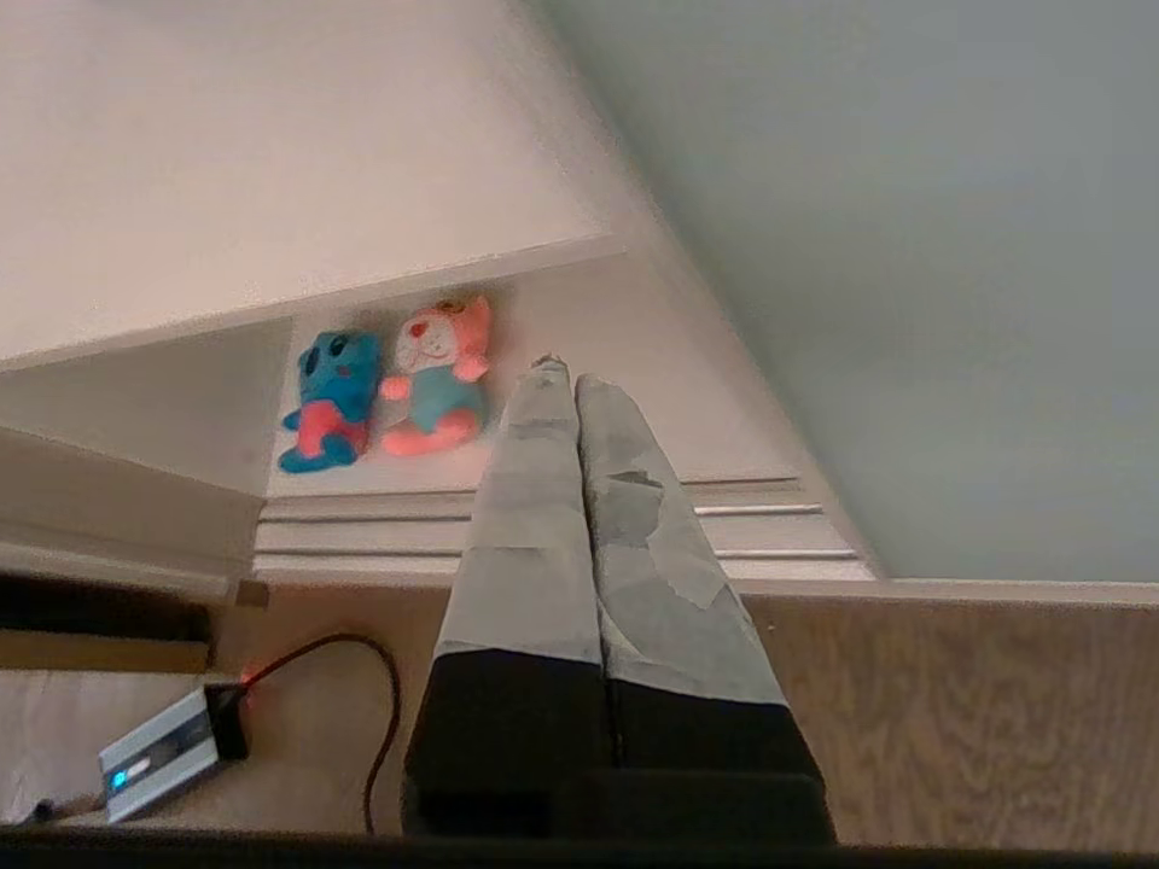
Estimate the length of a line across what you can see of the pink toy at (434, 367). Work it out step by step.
Actual span ≈ 16.9 cm
Opposite edges: (430, 452), (438, 303)
Span in the image = √((438 − 430)² + (452 − 303)²) = 149 px
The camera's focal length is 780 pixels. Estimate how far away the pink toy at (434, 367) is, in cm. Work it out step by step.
Depth = focal length × actual span ÷ span in the image = 780 × 16.9 ÷ 149 = 88.5 cm
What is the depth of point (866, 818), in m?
0.705
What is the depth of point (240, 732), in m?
1.055
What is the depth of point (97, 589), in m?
1.068
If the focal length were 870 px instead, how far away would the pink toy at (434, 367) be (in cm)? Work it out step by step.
Depth = focal length × actual span ÷ span in the image = 870 × 16.9 ÷ 149 = 98.7 cm
